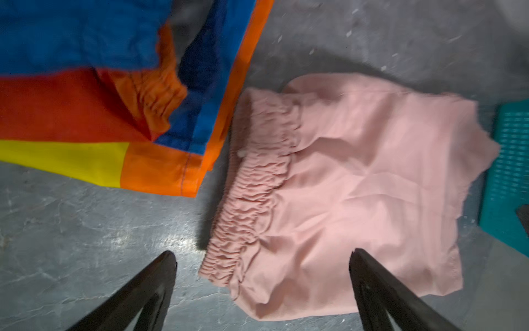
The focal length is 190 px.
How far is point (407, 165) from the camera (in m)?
0.277
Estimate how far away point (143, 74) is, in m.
0.097
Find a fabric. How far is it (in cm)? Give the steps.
Position in the image: (359, 156)
Edges: (325, 314), (379, 78)
Apparent size = √((379 − 325)² + (314 − 78)²) = 242 px
True size ≈ 25.4 cm
Distance from the camera = focal length × true size ÷ apparent size = 190 × 25.4 ÷ 242 = 19.9 cm
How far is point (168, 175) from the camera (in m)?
0.130
